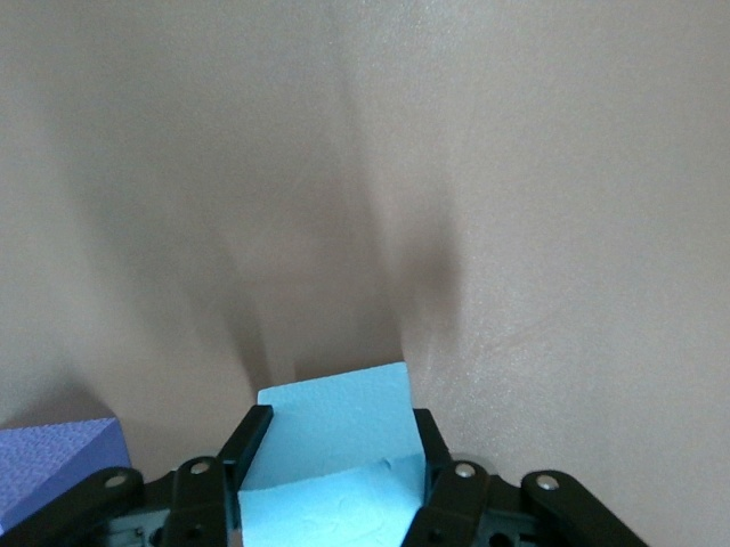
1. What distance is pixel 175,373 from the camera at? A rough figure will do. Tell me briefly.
Pixel 175,373 lies at roughly 185 millimetres from the camera.
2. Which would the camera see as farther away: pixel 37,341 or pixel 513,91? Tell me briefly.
Of pixel 37,341 and pixel 513,91, the one with the larger depth is pixel 37,341.
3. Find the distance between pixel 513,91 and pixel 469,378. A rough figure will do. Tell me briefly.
The straight-line distance between pixel 513,91 and pixel 469,378 is 110 millimetres.
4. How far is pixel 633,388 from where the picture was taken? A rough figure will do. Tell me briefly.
From where the picture was taken, pixel 633,388 is about 178 millimetres away.
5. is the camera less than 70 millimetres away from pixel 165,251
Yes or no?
No
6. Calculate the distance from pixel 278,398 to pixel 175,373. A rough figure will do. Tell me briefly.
The actual distance between pixel 278,398 and pixel 175,373 is close to 54 millimetres.
